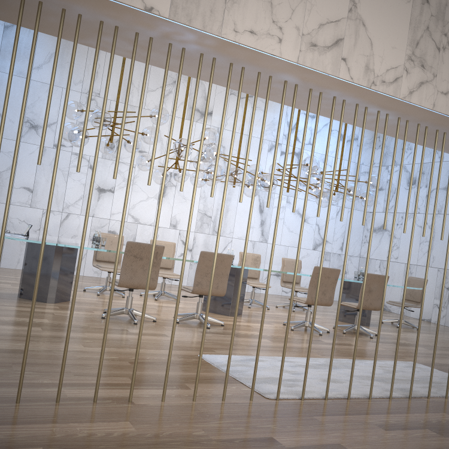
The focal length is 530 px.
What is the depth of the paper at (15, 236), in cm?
669.4
